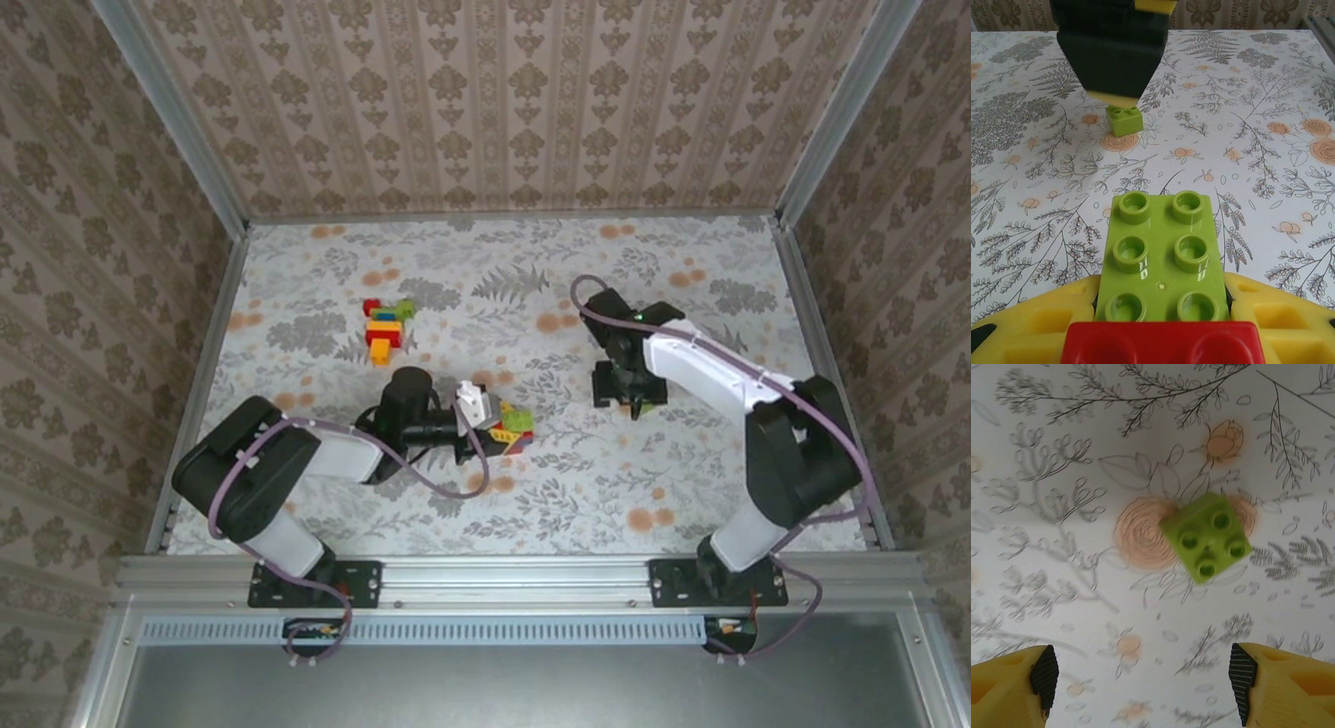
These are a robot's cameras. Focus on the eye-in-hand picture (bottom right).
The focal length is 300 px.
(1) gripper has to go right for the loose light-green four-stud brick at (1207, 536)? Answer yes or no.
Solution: Yes.
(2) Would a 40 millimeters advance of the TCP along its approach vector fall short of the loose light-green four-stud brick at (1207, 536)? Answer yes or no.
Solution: Yes.
